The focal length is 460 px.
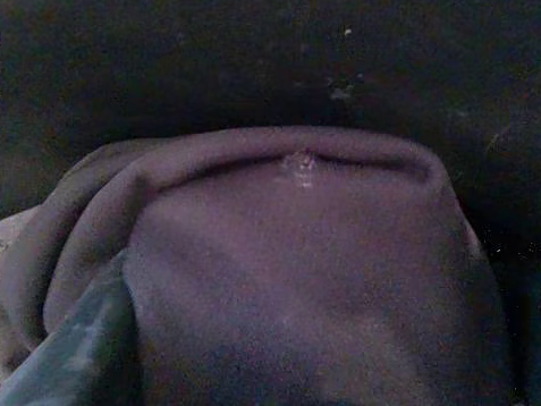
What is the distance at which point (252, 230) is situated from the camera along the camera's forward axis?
0.233ft

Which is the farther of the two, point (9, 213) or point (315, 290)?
point (9, 213)

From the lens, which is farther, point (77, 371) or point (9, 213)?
point (9, 213)

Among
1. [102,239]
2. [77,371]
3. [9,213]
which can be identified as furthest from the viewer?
[9,213]

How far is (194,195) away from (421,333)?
41 mm

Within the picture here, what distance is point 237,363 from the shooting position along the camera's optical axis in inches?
2.75

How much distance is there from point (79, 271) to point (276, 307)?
4.0 centimetres

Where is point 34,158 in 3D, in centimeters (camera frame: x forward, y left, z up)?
(11.3, 5.7, 1.1)

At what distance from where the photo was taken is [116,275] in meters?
0.082

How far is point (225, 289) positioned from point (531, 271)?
0.052m

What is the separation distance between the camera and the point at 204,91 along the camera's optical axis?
3.23 inches

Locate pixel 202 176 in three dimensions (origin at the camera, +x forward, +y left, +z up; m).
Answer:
(0.077, 0.011, 0.004)

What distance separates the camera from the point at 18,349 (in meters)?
0.106

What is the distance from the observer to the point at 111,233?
84mm

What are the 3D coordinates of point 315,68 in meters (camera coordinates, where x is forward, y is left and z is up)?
(0.072, -0.007, 0.021)

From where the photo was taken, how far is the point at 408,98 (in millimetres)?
70

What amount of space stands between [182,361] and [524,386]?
0.057 m

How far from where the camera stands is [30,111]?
0.101 m

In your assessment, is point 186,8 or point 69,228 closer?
point 186,8

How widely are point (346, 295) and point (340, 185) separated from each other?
0.055ft

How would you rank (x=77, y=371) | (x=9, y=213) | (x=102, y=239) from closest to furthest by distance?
1. (x=77, y=371)
2. (x=102, y=239)
3. (x=9, y=213)

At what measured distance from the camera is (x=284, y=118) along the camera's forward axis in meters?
0.080
